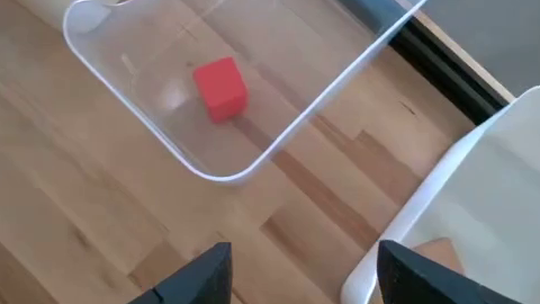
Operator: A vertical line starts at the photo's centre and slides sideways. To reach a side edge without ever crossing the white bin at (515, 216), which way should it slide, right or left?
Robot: left
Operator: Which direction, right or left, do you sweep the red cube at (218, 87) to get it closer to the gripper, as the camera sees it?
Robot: right
